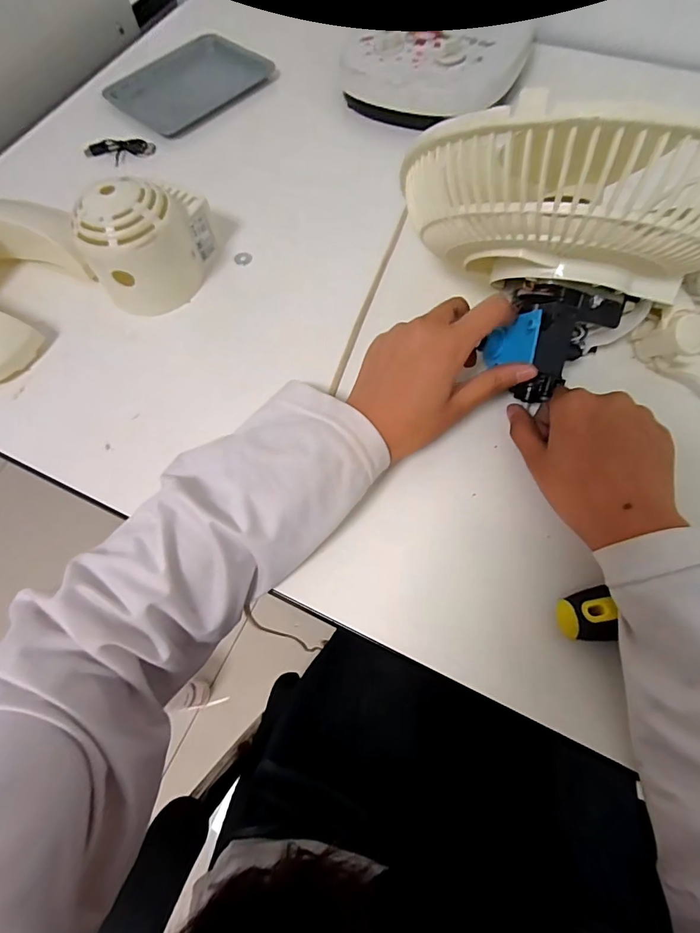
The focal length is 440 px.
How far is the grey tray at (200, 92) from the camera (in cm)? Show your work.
Opposite edges: (103, 95), (275, 67)
Physical span: about 20.6 cm
Span in pixels = sqrt((275 - 103)^2 + (95 - 67)^2) = 174 px
Depth = focal length * physical span / span in pixels = 440 * 20.6 / 174 = 52.1 cm
